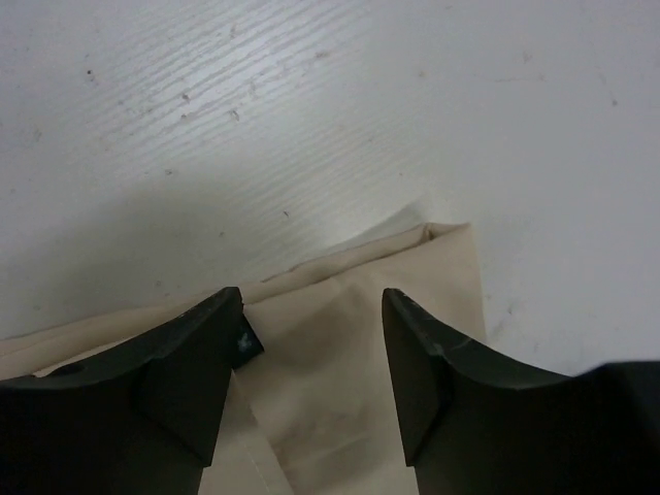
How far away does the spot at pixel (x=222, y=441) sit from the point where this was shot, in cm? 16.0 centimeters
The spot at pixel (x=622, y=18) and the spot at pixel (x=588, y=147): distance, in cm? 6.8 centimeters
Please tell me the depth of the spot at pixel (x=588, y=147) as seen from the camera. Measure in cm. 22.0 centimeters
Work out how far the spot at pixel (x=489, y=178) is from the camera's viewpoint. Measure in cm. 20.2 centimeters
